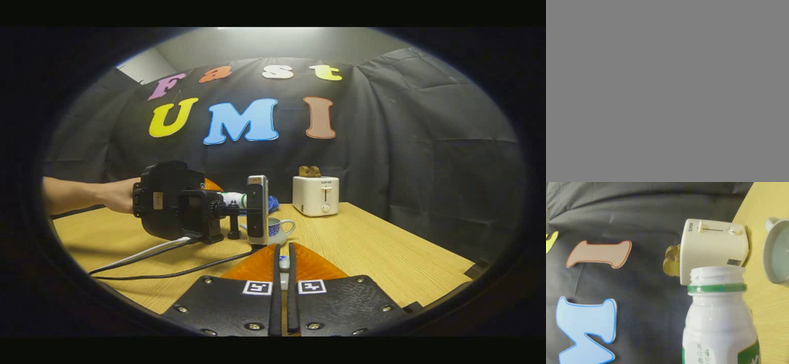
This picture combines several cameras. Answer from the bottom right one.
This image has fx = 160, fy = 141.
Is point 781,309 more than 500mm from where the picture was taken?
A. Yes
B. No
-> B.
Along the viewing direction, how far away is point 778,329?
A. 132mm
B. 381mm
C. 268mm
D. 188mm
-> D.
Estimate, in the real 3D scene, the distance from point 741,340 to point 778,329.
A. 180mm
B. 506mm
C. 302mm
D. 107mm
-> A.
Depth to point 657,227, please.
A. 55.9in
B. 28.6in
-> B.
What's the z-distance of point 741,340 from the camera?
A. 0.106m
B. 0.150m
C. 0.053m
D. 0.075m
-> D.
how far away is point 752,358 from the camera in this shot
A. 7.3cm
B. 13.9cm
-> A.
